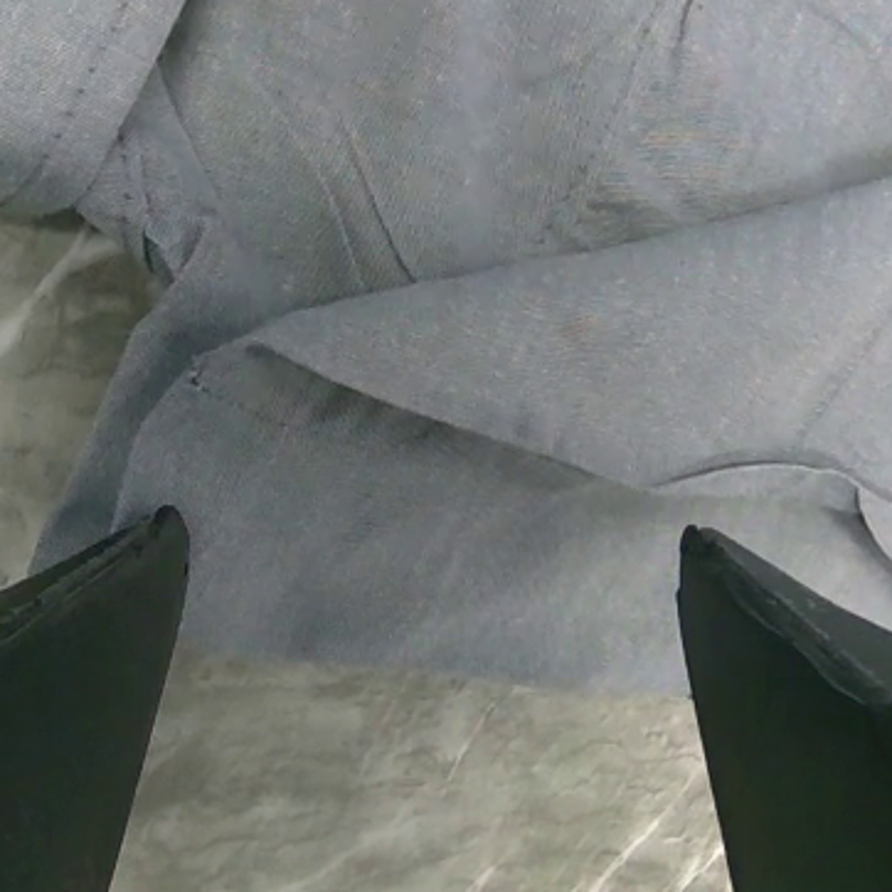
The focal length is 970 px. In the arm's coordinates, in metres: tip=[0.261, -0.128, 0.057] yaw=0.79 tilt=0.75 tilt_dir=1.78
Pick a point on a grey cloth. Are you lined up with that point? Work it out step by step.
Grey cloth: pixel (595, 193)
Where the gripper would land if lowered straight down: (337, 465)
Gap right in the image ≈ 0.056 m
Gap up in the image ≈ 0.050 m
Image right, in the arm's axes = (cos(yaw), sin(yaw)) = (cos(0.79), sin(0.79)) = (0.704, 0.710)
Image up, in the arm's axes = (-sin(yaw), cos(yaw)) = (-0.710, 0.704)
Move = gap right × image right + gap up × image up = 0.056 × (0.704, 0.710) + 0.050 × (-0.710, 0.704) = (0.004, 0.075) m
New position = tip + move = (0.261, -0.128) + (0.004, 0.075) = (0.265, -0.053) m
Length of the move = √(0.004² + 0.075²) = 0.075 m
Lined up (within 0.02 m)? 0.075 ≥ 0.02, so no
